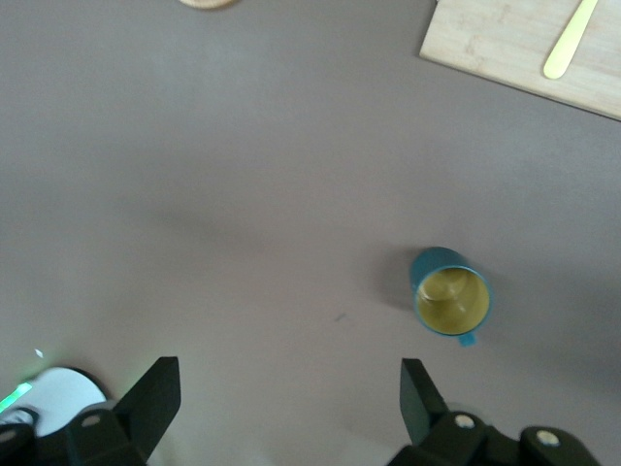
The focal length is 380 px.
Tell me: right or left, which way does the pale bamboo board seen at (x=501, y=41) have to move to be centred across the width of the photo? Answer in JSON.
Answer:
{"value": "left"}
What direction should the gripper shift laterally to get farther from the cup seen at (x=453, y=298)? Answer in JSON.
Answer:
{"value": "left"}
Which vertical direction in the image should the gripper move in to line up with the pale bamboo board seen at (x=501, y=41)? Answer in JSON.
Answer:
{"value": "up"}
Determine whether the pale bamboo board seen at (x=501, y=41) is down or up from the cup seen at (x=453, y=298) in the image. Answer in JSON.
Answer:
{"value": "up"}
